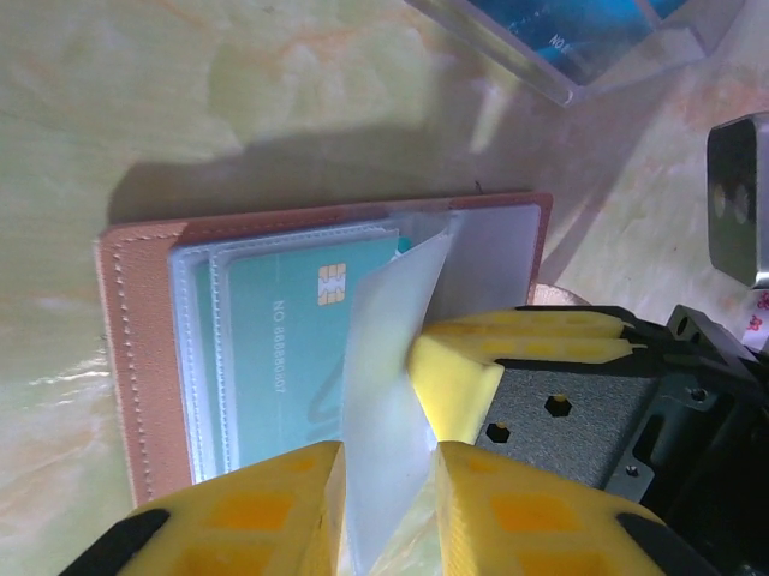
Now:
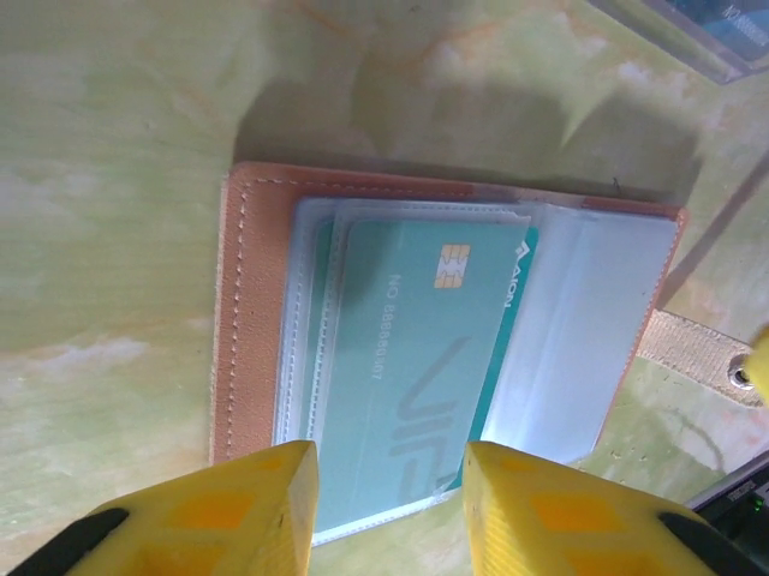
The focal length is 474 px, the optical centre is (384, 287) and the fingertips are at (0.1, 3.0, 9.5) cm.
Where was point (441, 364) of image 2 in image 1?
[340, 369]
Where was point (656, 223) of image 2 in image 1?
[520, 210]
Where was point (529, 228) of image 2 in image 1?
[399, 238]
